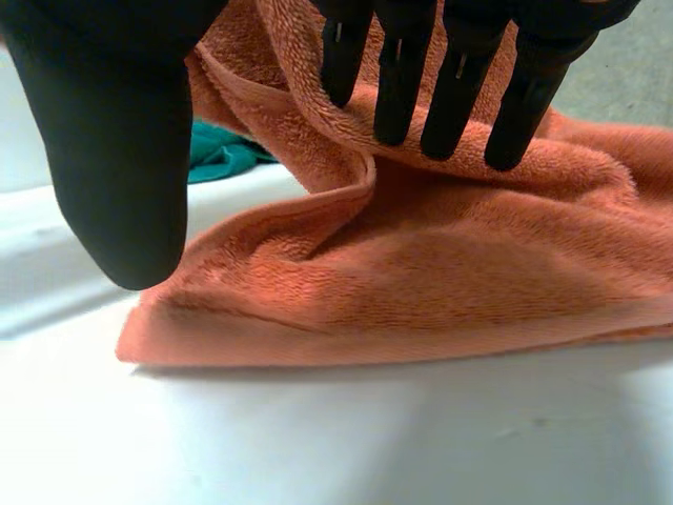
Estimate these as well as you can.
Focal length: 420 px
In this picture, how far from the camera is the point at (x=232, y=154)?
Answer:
44.1 centimeters
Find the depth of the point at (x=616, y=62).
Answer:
50.2 centimeters
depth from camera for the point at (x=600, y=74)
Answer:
51.5 centimeters
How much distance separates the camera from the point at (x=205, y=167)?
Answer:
45.6 centimeters
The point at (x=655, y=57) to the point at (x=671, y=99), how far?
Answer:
5.2 centimeters
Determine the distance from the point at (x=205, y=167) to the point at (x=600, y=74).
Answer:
49.8 centimeters
